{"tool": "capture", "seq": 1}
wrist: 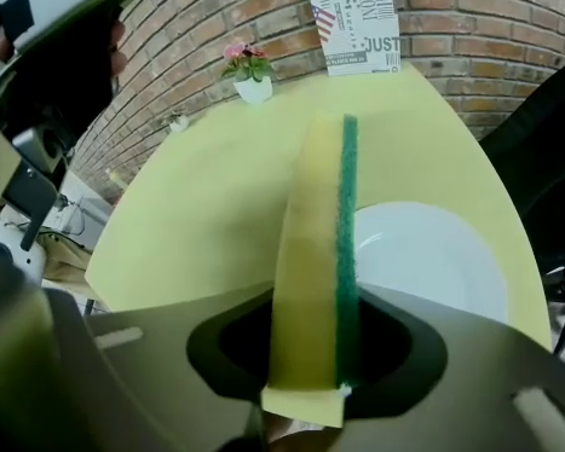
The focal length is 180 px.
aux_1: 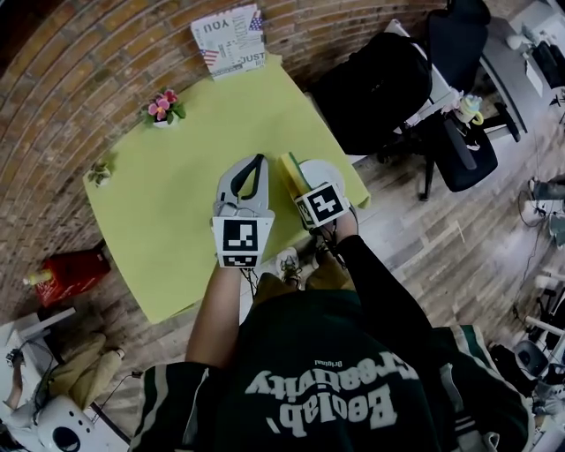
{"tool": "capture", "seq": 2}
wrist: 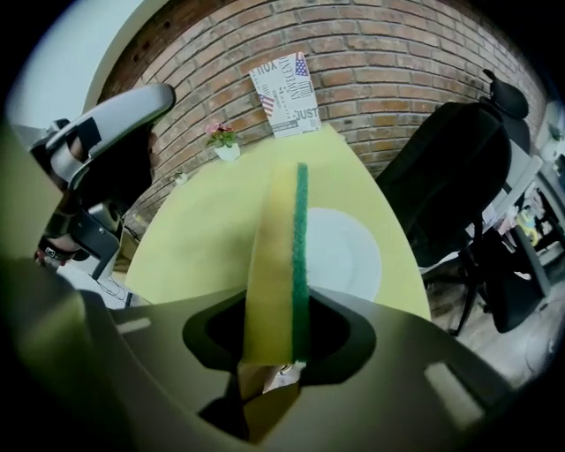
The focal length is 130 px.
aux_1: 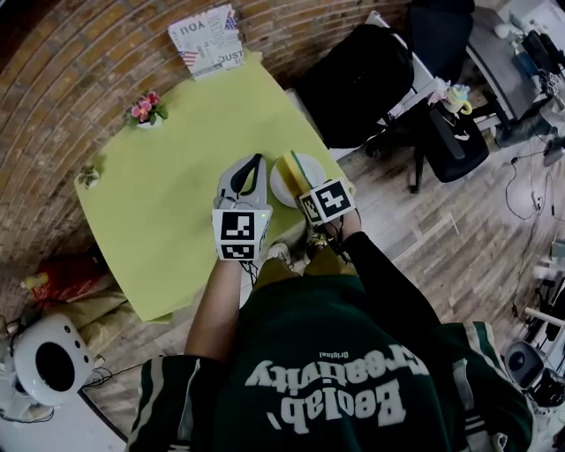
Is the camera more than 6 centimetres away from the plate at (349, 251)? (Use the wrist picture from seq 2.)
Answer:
Yes
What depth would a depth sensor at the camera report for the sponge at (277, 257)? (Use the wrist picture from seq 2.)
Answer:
8.9 centimetres
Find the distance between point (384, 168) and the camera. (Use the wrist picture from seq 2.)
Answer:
54.9 centimetres
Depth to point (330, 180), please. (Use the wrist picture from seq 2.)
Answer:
23.5 centimetres
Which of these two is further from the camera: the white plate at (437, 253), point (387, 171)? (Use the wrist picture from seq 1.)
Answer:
Point (387, 171)
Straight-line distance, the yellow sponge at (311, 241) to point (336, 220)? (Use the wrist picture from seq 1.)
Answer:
1.8 centimetres
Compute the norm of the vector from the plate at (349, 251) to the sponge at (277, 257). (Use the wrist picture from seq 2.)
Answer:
10.1 centimetres
